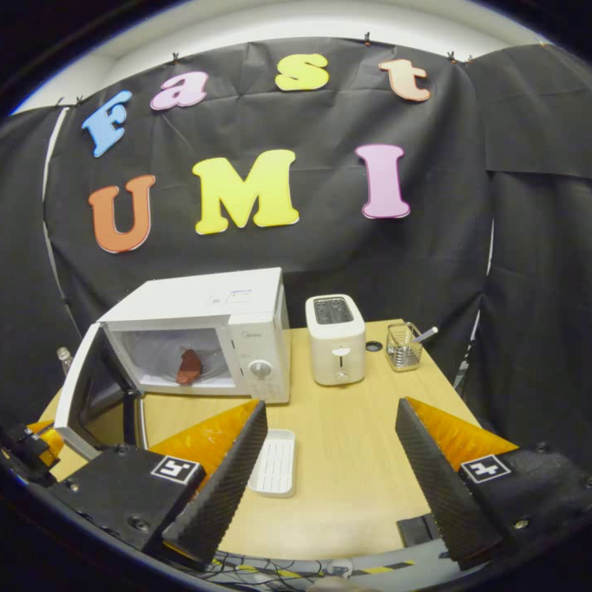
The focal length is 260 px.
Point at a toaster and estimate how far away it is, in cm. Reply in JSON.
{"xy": [334, 339], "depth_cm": 56.2}
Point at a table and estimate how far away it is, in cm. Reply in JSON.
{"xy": [352, 427], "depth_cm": 48.3}
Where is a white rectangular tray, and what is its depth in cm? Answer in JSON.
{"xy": [275, 463], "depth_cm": 38.4}
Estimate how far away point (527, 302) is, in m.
0.75
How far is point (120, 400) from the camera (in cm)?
45.1
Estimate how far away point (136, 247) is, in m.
0.79
